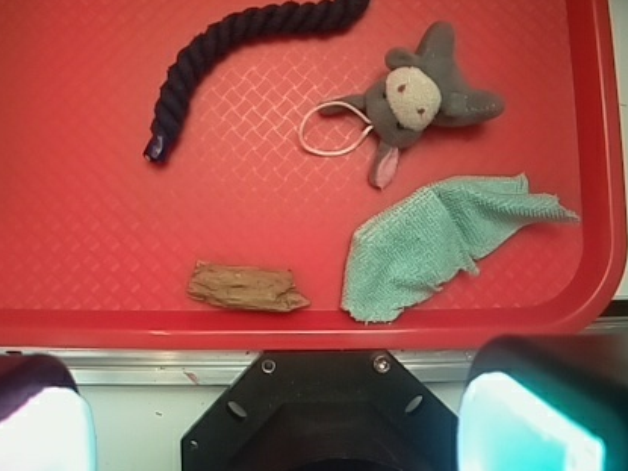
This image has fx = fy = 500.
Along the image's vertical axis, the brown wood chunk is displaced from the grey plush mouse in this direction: down.
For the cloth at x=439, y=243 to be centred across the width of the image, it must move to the left.
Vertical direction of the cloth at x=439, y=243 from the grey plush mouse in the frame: down
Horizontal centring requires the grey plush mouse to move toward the left.
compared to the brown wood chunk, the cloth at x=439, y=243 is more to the right in this shot.
